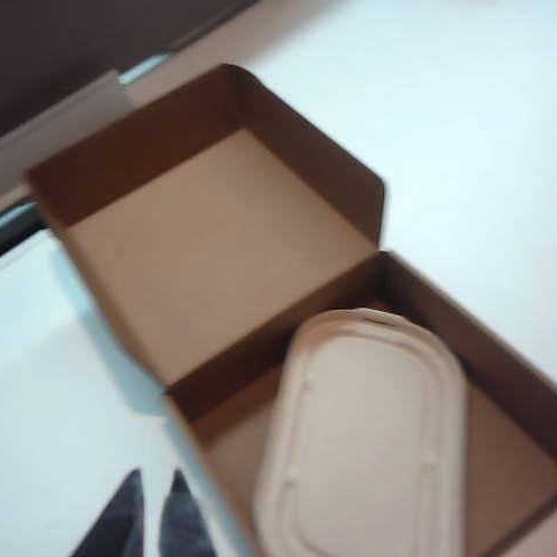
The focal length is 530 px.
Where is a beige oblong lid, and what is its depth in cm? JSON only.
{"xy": [367, 441], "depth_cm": 36.2}
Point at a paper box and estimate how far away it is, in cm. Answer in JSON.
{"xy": [512, 374], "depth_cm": 34.4}
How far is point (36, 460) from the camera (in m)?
0.42
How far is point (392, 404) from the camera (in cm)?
37.4
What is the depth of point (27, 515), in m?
0.39
